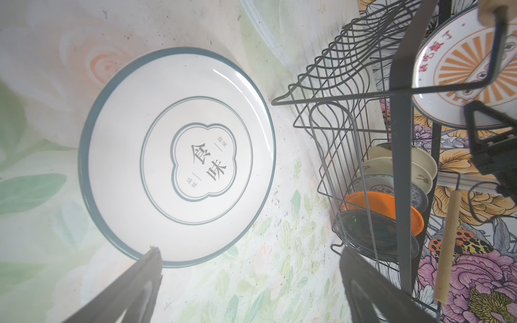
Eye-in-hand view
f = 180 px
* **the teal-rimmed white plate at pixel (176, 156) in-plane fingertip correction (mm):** left: 64 and up: 15
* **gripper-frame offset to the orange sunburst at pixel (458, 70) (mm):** right: 326, up: 72 and forward: 243
